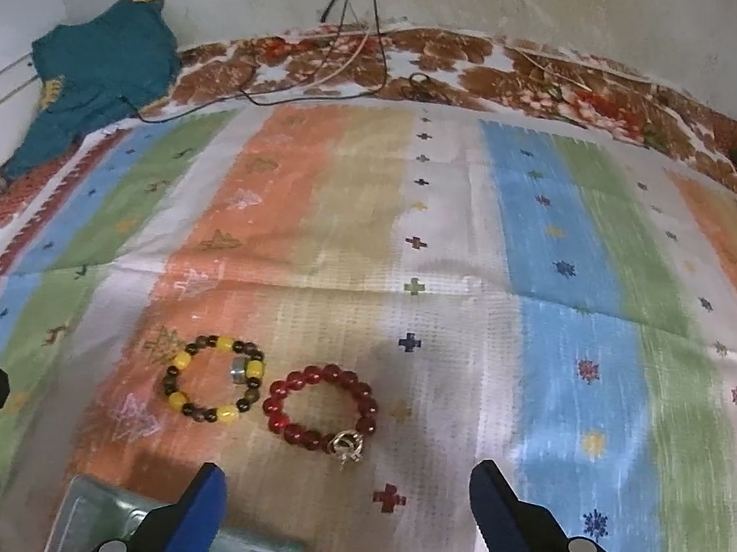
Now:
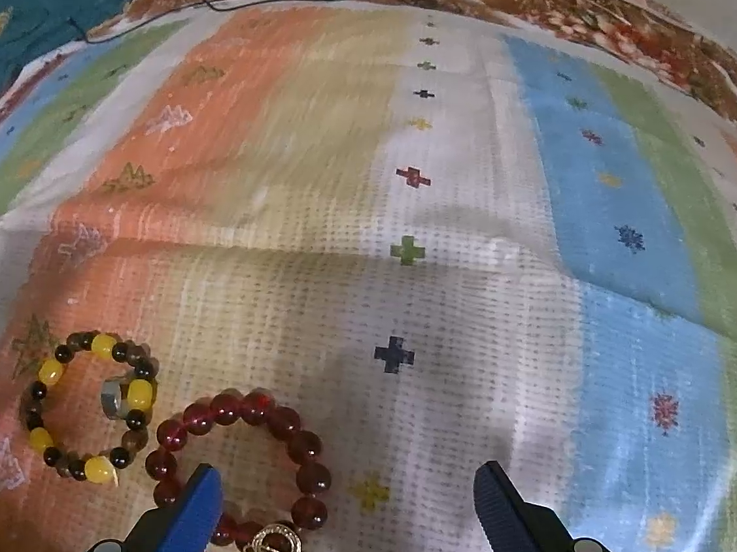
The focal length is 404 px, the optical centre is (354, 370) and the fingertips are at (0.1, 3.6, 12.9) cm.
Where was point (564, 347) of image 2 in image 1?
[510, 333]
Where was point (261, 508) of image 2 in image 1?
[336, 427]
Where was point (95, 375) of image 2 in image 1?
[217, 361]
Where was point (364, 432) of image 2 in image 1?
[395, 383]
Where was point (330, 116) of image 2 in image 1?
[360, 201]
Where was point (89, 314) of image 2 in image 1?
[209, 325]
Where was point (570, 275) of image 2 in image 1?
[513, 293]
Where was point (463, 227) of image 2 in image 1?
[448, 271]
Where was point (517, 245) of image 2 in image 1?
[480, 278]
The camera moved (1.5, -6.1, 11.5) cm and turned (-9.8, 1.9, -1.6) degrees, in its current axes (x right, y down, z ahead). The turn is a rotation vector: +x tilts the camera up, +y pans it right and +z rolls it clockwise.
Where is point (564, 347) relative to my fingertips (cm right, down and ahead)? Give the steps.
Same point in image 1: (510, 333)
Lens distortion: significant, but it mostly cancels in the depth
Corrected for the turn = (510, 333) rotated by (9.8, -1.9, 1.6) degrees = (501, 267)
Disparity in y = 267 − 347 = -80 px
Pixels from centre = 267 − 370 = -103 px
Depth = (focal length × move down − pixels from centre × move ahead) ÷ disparity = (404 × (-6.1) − (-103) × 11.5) ÷ (-80) = (-2464.4 − (-1184.5)) ÷ (-80) = -1279.9 ÷ (-80) = 16.0 cm
Right of the camera ≈ 9.2 cm
Down from the camera ≈ -1.0 cm
From the fingertips = (right, down, depth) − fingertips = (9.2, -1.0, 16.0) − (0.1, 3.6, 12.9) = (9.1, -4.6, 3.1) cm
Is that point where the fingertips would close? no
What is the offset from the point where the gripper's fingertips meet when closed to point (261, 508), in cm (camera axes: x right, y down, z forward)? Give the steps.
Same point in image 1: (336, 427)
Lens distortion: small
Corrected for the turn = (336, 427) rotated by (9.8, -1.9, 1.6) degrees = (322, 357)
Disparity in y = 357 − 508 = -151 px
Pixels from centre = 357 − 370 = -13 px
Depth = (focal length × move down − pixels from centre × move ahead) ÷ disparity = (404 × (-6.1) − (-13) × 11.5) ÷ (-151) = (-2464.4 − (-149.5)) ÷ (-151) = -2314.9 ÷ (-151) = 15.3 cm
Right of the camera ≈ -3.7 cm
Down from the camera ≈ 5.6 cm
From the fingertips = (right, down, depth) − fingertips = (-3.7, 5.6, 15.3) − (0.1, 3.6, 12.9) = (-3.8, 2.0, 2.4) cm
Is that point where the fingertips would close? no
